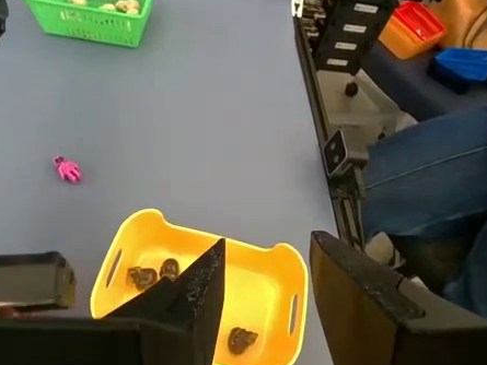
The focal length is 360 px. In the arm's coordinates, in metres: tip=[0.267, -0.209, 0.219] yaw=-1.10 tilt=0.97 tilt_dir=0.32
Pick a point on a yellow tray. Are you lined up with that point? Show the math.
Yellow tray: pixel (265, 302)
Spot straight below the gripper: (183, 364)
Offset right in the image ≈ 0.069 m
Offset up in the image ≈ 0.051 m
Image right, in the arm's axes = (cos(yaw), sin(yaw)) = (cos(-1.10), sin(-1.10)) = (0.454, -0.891)
Image up, in the arm's axes = (-sin(yaw), cos(yaw)) = (0.891, 0.454)
Move = offset right × image right + offset up × image up = 0.069 × (0.454, -0.891) + 0.051 × (0.891, 0.454) = (0.077, -0.038) m
Target = tip + move = (0.267, -0.209) + (0.077, -0.038) = (0.344, -0.247) m
Distance to move = √(0.077² + (-0.038)²) = 0.086 m
Lined up (within 0.02 m)? 0.086 ≥ 0.02, so no
